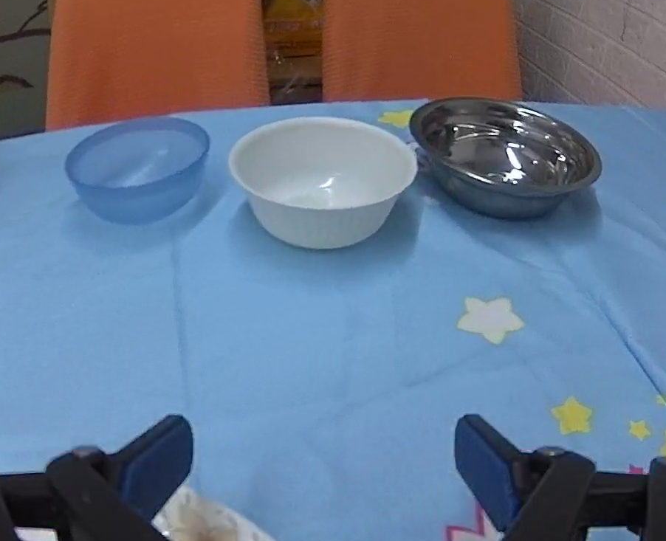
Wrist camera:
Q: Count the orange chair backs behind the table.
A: There are two orange chair backs.
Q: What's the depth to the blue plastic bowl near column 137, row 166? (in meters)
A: around 0.382 m
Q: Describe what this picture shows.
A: A blue, a white and a metal bowl stand in a row on a table with a blue star-patterned cloth, with orange chairs behind it and dark gripper fingers in front.
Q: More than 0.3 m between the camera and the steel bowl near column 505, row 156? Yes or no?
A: yes
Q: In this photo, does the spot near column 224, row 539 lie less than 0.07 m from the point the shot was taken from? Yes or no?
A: no
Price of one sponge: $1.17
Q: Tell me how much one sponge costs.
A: One sponge costs $1.17.
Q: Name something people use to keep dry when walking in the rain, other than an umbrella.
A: a raincoat
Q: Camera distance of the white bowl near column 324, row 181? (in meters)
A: around 0.375 m
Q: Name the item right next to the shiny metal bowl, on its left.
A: the white bowl
